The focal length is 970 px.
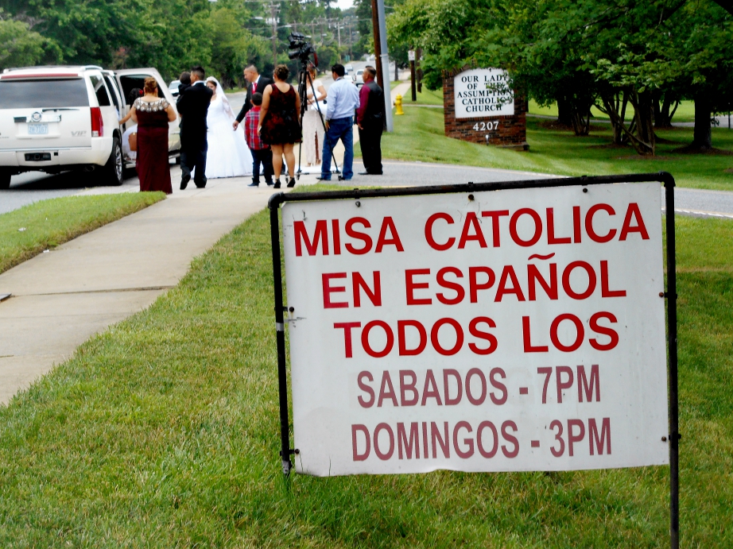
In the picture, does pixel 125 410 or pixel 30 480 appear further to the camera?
pixel 125 410

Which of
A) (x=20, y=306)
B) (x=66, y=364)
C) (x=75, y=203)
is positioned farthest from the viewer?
(x=75, y=203)

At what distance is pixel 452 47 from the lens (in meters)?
18.7

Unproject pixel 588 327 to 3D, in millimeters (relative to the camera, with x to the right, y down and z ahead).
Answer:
(709, 170, 3097)

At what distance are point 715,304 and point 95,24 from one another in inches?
2182

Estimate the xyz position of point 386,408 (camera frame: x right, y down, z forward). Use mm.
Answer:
(67, 442, 3194)

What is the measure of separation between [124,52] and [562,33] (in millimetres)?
62015

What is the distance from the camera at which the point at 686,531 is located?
11.7 feet

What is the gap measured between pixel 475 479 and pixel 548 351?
1002 millimetres

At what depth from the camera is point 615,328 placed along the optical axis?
3.09 m

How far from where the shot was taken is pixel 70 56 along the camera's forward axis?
56254 mm

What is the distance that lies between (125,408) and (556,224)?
232 centimetres

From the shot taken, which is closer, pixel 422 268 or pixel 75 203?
pixel 422 268

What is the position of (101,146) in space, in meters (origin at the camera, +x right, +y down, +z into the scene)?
(-4.39, -2.12, 16.04)

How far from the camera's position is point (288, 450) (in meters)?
3.42

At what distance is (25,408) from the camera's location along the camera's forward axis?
14.6 ft

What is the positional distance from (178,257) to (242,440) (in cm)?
486

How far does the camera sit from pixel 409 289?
312cm

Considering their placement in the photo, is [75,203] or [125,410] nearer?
[125,410]

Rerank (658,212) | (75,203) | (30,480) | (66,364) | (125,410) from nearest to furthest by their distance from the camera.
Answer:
(658,212), (30,480), (125,410), (66,364), (75,203)

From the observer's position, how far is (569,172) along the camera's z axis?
81.7 feet

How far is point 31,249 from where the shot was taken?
30.8 ft

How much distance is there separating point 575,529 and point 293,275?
1.42 meters
